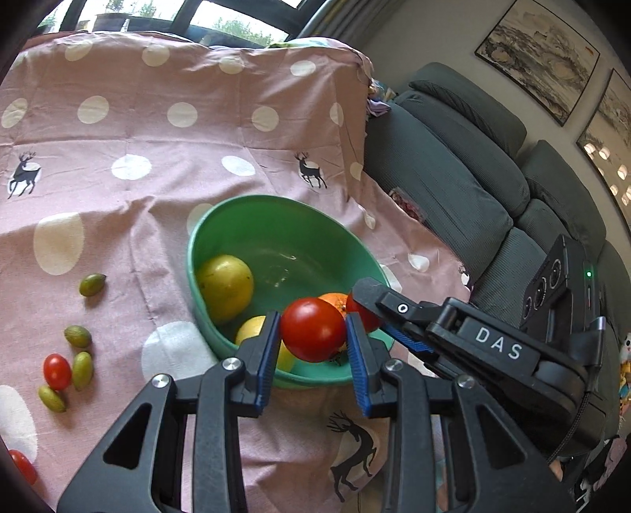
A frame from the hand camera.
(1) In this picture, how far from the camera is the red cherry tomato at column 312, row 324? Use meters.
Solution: Approximately 0.110 m.
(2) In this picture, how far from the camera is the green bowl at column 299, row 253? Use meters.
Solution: Approximately 0.304 m.
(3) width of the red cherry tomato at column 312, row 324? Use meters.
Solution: Around 0.033 m, I'd say.
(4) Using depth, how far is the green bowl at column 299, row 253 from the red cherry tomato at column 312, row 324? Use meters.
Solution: About 0.198 m, straight-line.
